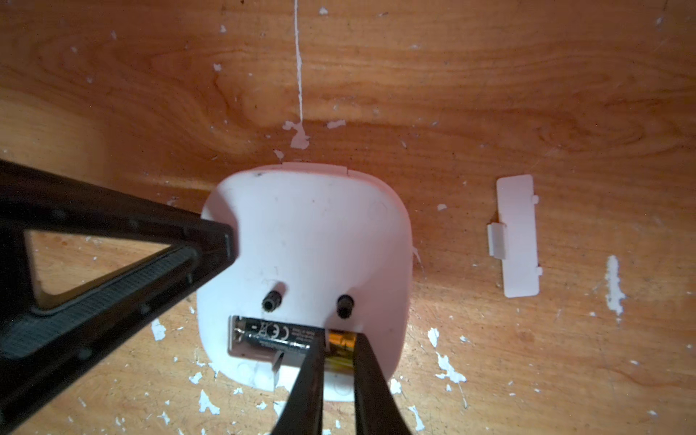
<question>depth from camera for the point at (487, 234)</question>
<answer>0.128 m</answer>
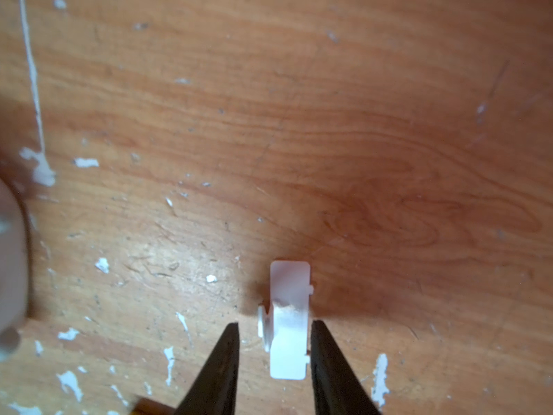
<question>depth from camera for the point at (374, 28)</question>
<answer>0.080 m</answer>
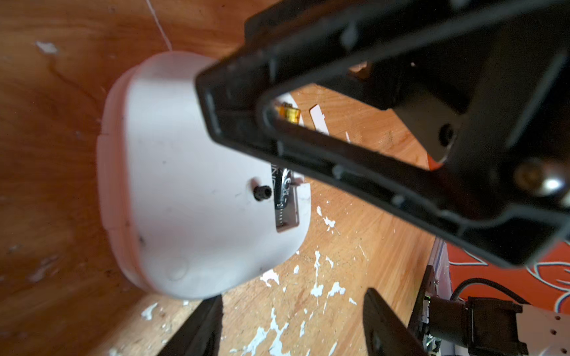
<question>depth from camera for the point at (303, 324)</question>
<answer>0.176 m</answer>
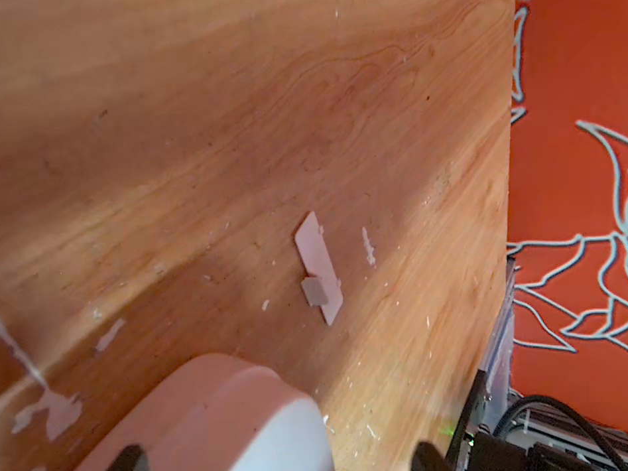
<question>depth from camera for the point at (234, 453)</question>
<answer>0.114 m</answer>
